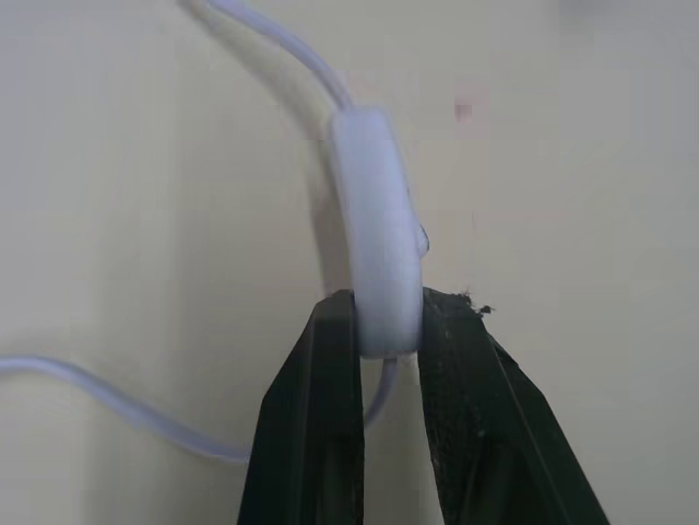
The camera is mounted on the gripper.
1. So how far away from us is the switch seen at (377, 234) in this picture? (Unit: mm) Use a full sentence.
The switch seen at (377, 234) lies at roughly 85 millimetres from the camera.
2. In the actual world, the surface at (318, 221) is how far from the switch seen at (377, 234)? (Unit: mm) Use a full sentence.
The direct distance between the surface at (318, 221) and the switch seen at (377, 234) works out to 50 millimetres.
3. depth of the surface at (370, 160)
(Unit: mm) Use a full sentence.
Measured from the camera, the surface at (370, 160) is 89 millimetres away.
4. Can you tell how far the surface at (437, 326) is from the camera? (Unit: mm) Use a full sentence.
The range from the camera to the surface at (437, 326) is 76 millimetres.
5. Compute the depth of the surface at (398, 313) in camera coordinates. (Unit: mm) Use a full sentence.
From the lens, the surface at (398, 313) is about 83 millimetres away.
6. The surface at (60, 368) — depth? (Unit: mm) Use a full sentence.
As far as I can tell, the surface at (60, 368) is 116 millimetres from the camera.
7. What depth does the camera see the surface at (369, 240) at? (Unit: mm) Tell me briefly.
The depth at the surface at (369, 240) is 85 millimetres.
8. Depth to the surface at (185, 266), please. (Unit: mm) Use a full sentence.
Measured from the camera, the surface at (185, 266) is 129 millimetres away.
